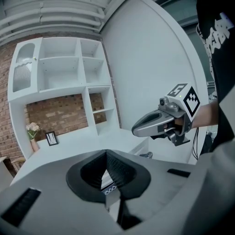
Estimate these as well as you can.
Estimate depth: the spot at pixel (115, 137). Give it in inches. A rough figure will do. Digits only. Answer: 24
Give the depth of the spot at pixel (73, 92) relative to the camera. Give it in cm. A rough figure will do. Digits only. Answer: 60
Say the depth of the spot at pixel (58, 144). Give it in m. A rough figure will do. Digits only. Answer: 0.55
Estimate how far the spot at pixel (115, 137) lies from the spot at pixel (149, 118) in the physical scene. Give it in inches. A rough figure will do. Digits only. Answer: 18
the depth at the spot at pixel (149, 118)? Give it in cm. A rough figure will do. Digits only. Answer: 21
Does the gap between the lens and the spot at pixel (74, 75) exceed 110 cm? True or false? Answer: False.
